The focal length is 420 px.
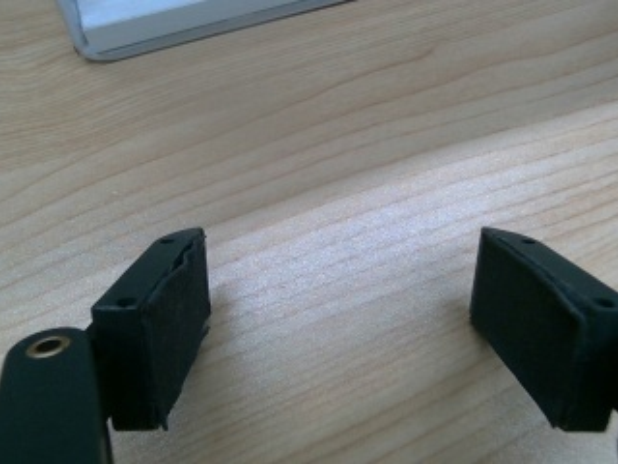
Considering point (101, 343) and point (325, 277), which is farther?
point (325, 277)

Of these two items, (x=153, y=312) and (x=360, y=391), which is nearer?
(x=153, y=312)

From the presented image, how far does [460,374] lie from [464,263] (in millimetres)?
30

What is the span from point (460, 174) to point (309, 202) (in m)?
0.047

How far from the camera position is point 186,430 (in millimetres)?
93

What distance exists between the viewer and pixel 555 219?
0.122 meters

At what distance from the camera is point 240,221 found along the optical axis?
120 mm

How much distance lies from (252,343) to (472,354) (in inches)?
2.11

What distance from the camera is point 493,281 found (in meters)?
0.085

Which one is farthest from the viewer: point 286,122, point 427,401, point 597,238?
point 286,122

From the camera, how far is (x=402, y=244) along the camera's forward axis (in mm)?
117

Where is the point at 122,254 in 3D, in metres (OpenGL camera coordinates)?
(-0.052, -0.006, -0.114)

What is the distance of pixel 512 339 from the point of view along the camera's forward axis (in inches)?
3.14

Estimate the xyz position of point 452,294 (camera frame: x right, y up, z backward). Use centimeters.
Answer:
(3.7, -1.6, -11.0)

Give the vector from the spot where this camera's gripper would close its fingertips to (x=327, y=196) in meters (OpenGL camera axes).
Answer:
(-0.002, 0.018, -0.011)

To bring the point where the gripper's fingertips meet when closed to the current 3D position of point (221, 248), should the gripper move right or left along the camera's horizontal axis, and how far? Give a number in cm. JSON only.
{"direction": "left", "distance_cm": 3.1}

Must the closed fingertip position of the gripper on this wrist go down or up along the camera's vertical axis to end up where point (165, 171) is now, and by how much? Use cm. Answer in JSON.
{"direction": "up", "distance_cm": 2.6}

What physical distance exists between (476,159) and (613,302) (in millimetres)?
75

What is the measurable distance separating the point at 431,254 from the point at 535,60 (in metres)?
0.094

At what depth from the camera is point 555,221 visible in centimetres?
12.1

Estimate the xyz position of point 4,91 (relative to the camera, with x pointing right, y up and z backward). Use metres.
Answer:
(-0.108, 0.050, -0.145)

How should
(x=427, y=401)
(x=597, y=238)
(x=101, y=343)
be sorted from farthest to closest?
(x=597, y=238)
(x=427, y=401)
(x=101, y=343)

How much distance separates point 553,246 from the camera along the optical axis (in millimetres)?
118

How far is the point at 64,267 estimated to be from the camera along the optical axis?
0.367 feet

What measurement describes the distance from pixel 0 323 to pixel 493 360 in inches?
4.85

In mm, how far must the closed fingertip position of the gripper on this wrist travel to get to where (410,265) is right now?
20

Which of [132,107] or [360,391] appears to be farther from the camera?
[132,107]
